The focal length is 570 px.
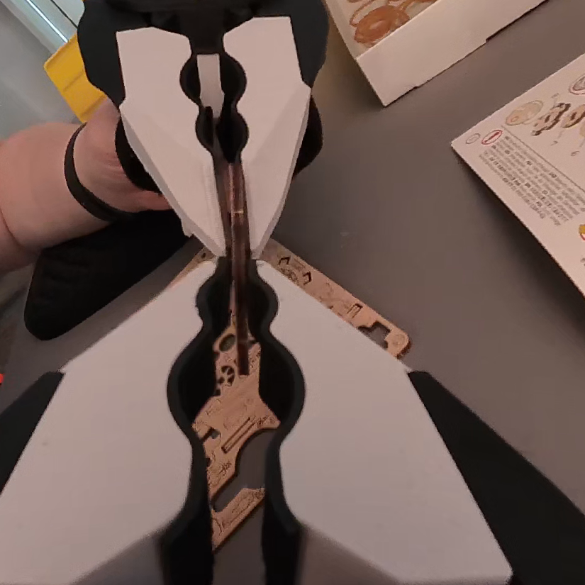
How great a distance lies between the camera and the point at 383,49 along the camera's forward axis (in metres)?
0.297

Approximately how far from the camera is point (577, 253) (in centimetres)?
18.3

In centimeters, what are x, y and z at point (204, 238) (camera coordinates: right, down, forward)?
(-2.6, -1.5, 15.9)

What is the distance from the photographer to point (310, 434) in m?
0.083

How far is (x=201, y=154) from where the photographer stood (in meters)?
0.164

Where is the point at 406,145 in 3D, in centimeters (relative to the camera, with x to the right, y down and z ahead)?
(5.4, -7.2, 29.2)

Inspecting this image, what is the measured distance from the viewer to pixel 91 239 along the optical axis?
0.418 m

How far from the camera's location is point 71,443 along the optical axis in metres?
0.078

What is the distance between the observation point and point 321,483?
2.96 inches

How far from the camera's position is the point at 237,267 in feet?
0.467

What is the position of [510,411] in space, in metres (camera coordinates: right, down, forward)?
(0.067, 0.038, 0.184)

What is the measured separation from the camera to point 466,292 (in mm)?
220
